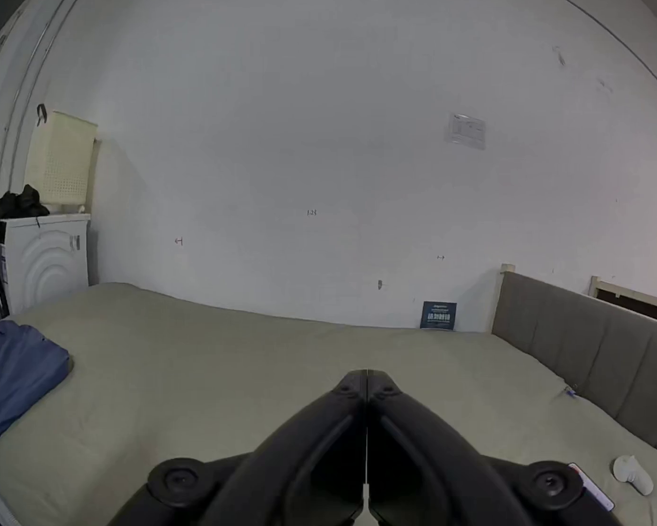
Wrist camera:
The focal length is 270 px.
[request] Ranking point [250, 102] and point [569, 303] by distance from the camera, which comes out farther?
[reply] It would be point [250, 102].
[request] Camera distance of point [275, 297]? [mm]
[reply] I'd say 1192 millimeters.
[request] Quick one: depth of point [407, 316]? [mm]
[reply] 1189 millimeters, roughly.
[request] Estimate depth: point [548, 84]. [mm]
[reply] It's 968 millimeters away.
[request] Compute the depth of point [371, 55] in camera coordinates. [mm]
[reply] 1021 millimeters, roughly.
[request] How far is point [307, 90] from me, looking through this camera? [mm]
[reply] Estimated at 1062 millimeters.
